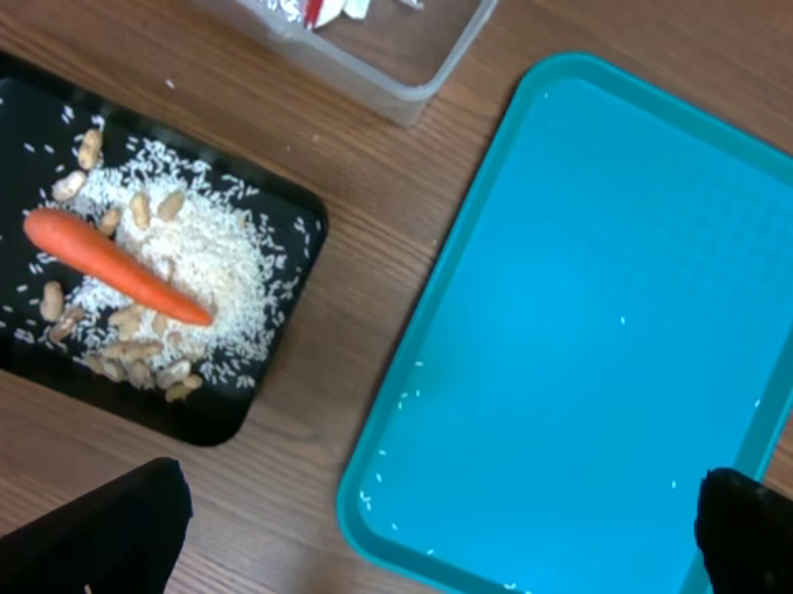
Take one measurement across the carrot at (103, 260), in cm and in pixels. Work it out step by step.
Physical span ~ 13.4 cm
Edges: (29, 215), (210, 324)
Span in the image = sqrt((210 - 29)**2 + (324 - 215)**2) = 211 px
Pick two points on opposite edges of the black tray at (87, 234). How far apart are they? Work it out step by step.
Physical span ~ 19.2 cm
Edges: (26, 377), (140, 115)
Span in the image = sqrt((140 - 26)**2 + (377 - 115)**2) = 286 px
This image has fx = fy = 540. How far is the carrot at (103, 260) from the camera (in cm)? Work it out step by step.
Distance from the camera = focal length * physical span / span in the image = 540 * 13.4 / 211 = 34.3 cm
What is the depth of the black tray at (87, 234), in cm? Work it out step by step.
Distance from the camera = focal length * physical span / span in the image = 540 * 19.2 / 286 = 36.3 cm
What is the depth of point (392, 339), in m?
0.407
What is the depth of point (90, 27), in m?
0.381
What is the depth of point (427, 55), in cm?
40.7
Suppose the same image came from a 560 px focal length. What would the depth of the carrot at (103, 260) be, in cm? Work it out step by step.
Distance from the camera = focal length * physical span / span in the image = 560 * 13.4 / 211 = 35.6 cm
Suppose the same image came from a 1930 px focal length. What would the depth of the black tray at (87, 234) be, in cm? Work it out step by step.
Distance from the camera = focal length * physical span / span in the image = 1930 * 19.2 / 286 = 129.6 cm
